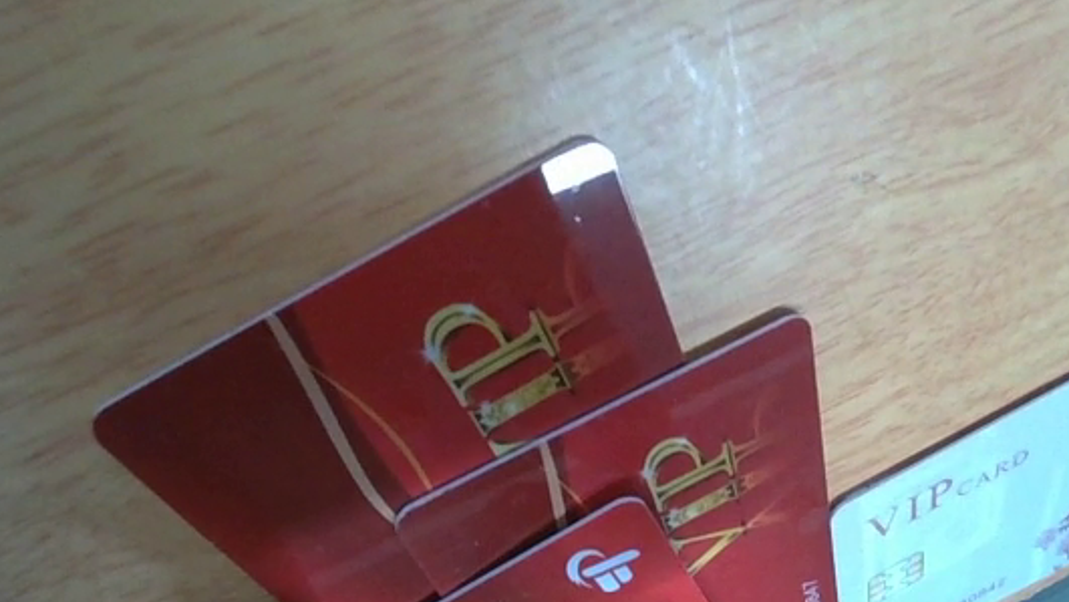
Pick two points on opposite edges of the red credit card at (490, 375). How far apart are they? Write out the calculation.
Physical size ~ 5.3 cm
Edges: (210, 536), (656, 281)
Size in pixels = sqrt((656 - 210)**2 + (536 - 281)**2) = 514 px
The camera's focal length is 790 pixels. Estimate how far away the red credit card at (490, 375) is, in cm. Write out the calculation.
Depth = focal length * physical size / size in pixels = 790 * 5.3 / 514 = 8.1 cm
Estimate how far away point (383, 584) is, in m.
0.093
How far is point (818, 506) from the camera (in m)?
0.116
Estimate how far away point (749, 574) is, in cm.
11.9
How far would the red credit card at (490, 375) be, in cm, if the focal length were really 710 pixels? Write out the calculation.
Depth = focal length * physical size / size in pixels = 710 * 5.3 / 514 = 7.3 cm
